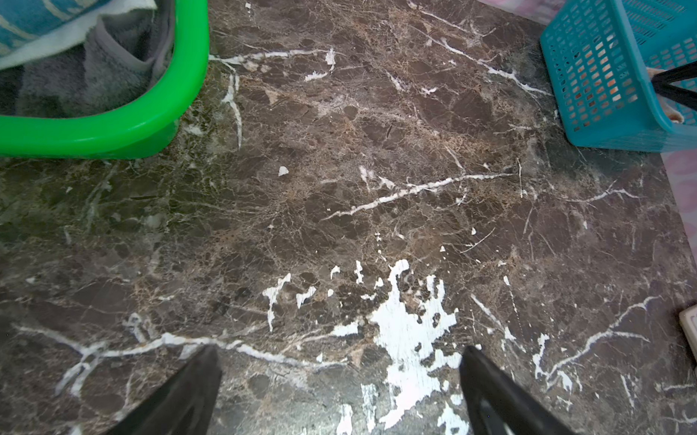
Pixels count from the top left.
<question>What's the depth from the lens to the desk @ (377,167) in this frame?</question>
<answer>The desk @ (377,167) sits about 27.7 cm away.</answer>
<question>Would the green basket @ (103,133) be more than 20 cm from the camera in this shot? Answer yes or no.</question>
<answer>no</answer>
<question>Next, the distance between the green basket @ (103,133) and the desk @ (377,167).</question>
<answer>~22.0 cm</answer>
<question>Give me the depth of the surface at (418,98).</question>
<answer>Somewhere near 32.0 cm.</answer>
